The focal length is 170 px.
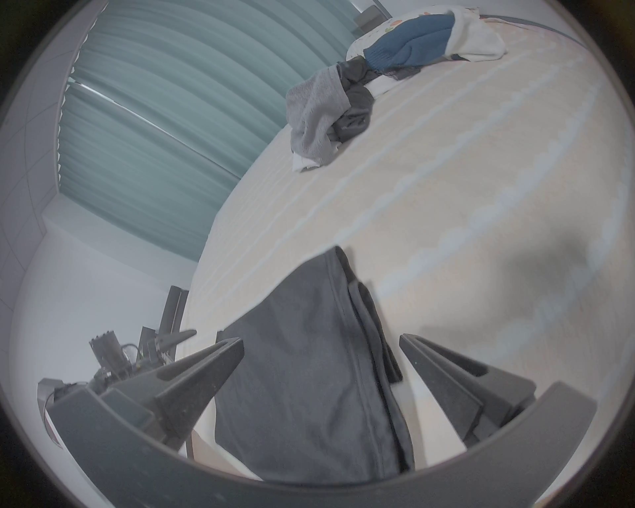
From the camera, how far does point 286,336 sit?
17.3 centimetres

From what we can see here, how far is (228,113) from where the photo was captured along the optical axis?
3.290 feet

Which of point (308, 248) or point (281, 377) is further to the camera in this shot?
point (308, 248)

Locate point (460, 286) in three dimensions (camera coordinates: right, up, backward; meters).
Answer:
(0.095, -0.021, -0.092)

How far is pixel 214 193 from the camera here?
5.015 feet

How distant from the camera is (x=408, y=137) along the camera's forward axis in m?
0.172

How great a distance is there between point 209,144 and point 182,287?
6.232 feet

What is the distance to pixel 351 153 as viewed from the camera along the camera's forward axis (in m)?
0.246

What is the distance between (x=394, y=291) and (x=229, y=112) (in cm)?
161.2

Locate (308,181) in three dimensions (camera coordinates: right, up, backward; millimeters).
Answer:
(-17, 137, -307)

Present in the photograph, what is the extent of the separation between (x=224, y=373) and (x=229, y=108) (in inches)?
63.79

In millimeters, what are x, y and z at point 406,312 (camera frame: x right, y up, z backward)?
(65, -42, -113)

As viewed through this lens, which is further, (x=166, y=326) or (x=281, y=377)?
(x=166, y=326)

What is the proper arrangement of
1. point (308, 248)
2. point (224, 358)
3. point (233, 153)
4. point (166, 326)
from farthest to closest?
point (166, 326) > point (233, 153) > point (308, 248) > point (224, 358)

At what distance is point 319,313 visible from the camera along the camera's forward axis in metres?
0.155

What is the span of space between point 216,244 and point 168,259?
80.21 inches

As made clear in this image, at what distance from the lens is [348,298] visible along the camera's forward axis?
136mm

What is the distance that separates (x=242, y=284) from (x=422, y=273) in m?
0.321

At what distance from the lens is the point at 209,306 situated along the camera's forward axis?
46.6 cm

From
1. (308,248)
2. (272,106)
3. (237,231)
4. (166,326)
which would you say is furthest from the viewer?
(166,326)

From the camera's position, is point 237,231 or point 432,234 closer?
point 432,234

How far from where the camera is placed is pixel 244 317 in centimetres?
24.2

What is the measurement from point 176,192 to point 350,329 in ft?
6.873
